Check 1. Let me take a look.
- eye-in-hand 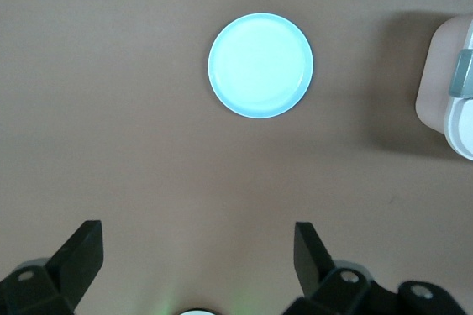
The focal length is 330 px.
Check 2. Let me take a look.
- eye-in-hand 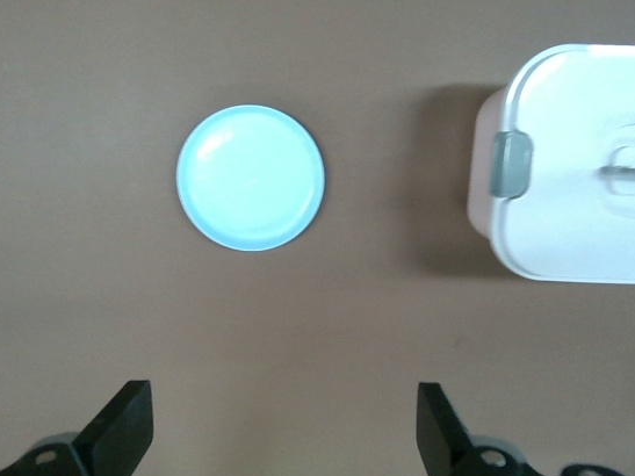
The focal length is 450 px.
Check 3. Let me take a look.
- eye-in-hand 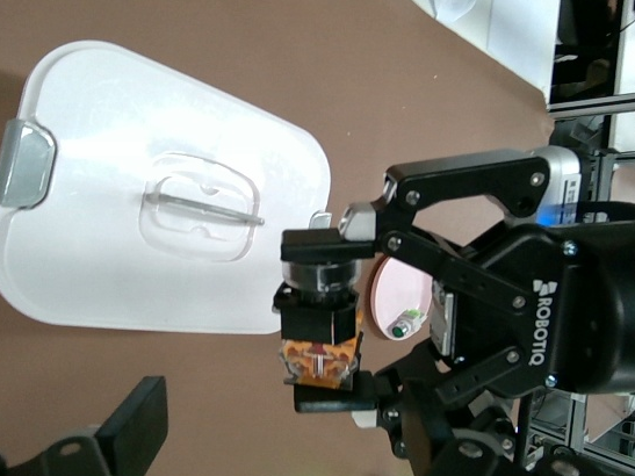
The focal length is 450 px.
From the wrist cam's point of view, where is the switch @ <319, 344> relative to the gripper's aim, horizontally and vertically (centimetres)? 1.4 cm to the right, 0.8 cm up
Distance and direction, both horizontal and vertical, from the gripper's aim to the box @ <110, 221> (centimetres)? 16.0 cm to the left, 5.7 cm up
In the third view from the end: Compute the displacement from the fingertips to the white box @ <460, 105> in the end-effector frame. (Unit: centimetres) 34.1 cm to the right, 5.3 cm up, 28.3 cm forward
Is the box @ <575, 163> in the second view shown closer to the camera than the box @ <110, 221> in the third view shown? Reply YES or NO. NO
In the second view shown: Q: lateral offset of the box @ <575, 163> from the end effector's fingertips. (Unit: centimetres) 27.4 cm to the right
